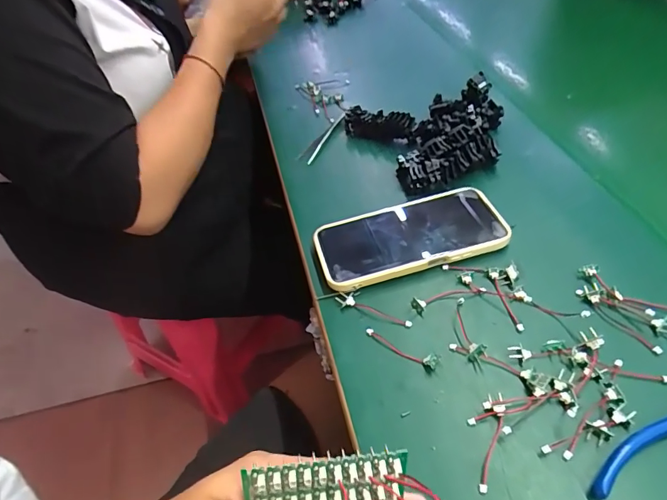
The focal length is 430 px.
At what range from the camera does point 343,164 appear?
573 millimetres

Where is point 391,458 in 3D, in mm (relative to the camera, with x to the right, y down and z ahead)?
(29, 105, 208)

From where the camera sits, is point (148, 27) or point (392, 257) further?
point (148, 27)

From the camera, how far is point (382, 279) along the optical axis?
384mm

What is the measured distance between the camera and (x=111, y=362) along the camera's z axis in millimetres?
1214

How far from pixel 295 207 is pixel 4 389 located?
1.26 metres

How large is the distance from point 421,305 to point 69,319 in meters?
1.28

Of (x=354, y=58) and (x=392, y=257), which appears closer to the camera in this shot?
(x=392, y=257)

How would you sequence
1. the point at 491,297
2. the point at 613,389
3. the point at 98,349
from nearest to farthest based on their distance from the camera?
the point at 613,389, the point at 491,297, the point at 98,349

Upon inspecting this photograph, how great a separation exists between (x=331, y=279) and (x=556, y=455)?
210 millimetres

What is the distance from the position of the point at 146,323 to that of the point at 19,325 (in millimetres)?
635

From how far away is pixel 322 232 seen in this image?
42.4 cm

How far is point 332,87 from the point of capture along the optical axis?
2.201ft

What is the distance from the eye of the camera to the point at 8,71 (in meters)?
0.39

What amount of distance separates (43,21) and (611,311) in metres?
0.56

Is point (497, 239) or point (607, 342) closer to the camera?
point (607, 342)

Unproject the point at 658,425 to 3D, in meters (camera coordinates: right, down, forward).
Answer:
(0.205, 0.112, 0.272)

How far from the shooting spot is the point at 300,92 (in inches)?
25.68

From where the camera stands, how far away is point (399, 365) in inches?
13.16

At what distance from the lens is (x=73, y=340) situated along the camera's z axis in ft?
4.11

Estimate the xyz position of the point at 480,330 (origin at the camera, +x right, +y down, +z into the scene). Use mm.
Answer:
(118, 66, 349)

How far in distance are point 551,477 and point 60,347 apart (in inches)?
54.77

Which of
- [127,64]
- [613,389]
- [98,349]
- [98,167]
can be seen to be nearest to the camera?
[613,389]
